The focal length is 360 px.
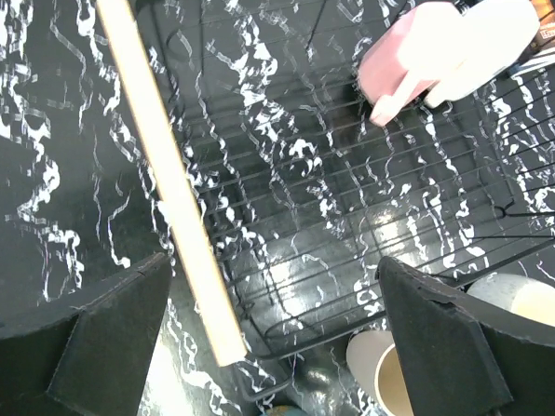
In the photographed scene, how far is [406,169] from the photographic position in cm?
48.5

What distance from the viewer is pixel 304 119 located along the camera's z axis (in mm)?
468

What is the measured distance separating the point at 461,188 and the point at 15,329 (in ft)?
1.734

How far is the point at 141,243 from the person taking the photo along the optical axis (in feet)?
1.335

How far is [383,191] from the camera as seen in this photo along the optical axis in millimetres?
473

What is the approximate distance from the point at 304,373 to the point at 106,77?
41.8cm

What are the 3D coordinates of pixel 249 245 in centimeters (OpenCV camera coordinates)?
(-3.3, 4.4, 42.9)

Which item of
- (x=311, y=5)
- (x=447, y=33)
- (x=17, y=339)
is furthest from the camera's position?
(x=311, y=5)

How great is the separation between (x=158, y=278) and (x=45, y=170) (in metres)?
0.349

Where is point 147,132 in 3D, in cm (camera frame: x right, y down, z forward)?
(-8.2, -4.7, 22.9)

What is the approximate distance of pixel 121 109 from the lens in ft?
1.396

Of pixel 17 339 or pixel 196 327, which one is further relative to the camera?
pixel 196 327

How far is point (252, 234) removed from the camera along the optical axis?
1.419 feet

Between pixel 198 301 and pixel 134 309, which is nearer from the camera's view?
pixel 134 309

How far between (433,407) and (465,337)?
33 mm

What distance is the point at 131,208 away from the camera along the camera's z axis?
0.411 m

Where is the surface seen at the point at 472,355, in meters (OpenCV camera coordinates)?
(0.043, 0.032, 0.078)

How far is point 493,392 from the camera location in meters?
0.072

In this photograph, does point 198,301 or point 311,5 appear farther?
point 311,5

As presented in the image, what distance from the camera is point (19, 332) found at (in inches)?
2.59

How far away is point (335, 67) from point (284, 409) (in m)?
0.427

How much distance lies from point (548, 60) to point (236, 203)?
51.3 cm

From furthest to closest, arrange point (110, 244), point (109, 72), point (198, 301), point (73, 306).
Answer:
point (109, 72) → point (110, 244) → point (198, 301) → point (73, 306)
